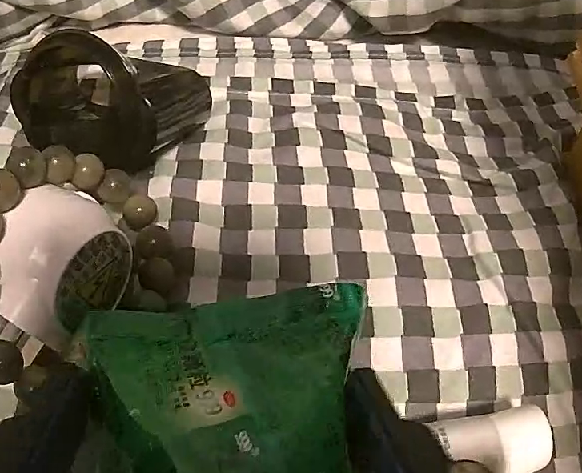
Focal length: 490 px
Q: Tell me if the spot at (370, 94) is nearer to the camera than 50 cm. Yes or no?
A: yes
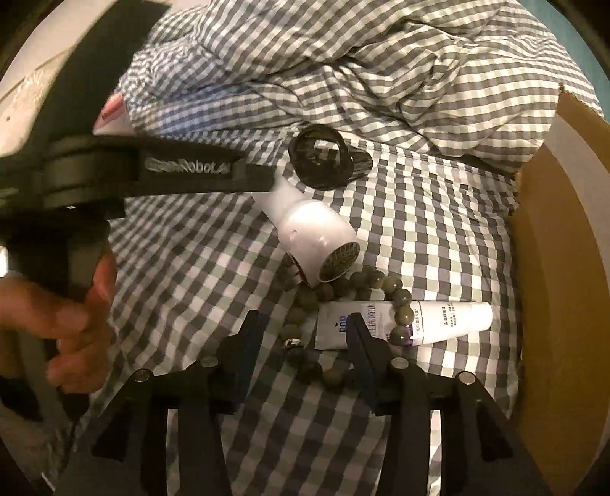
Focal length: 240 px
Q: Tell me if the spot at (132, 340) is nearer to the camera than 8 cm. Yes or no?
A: no
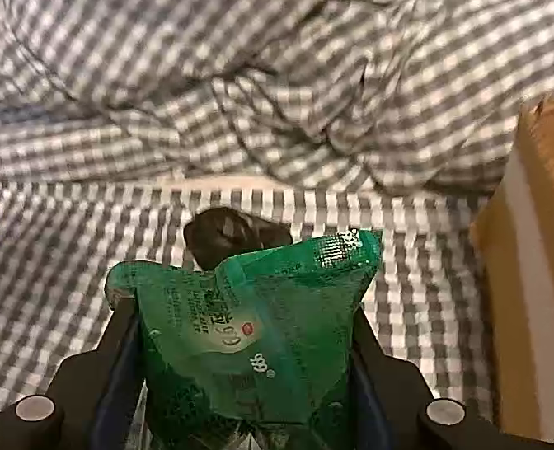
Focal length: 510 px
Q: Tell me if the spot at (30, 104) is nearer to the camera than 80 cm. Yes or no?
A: yes
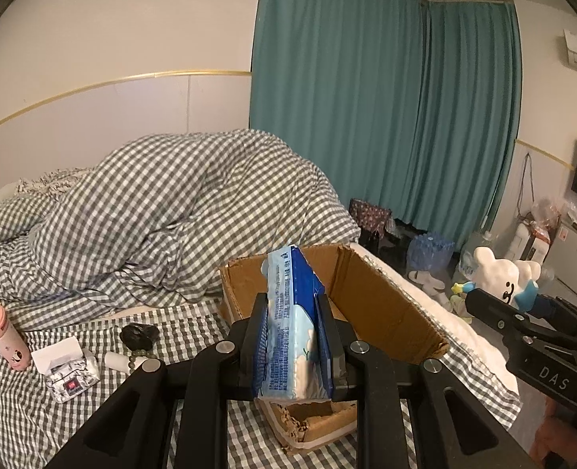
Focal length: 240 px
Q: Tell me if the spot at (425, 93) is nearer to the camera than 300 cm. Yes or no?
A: yes
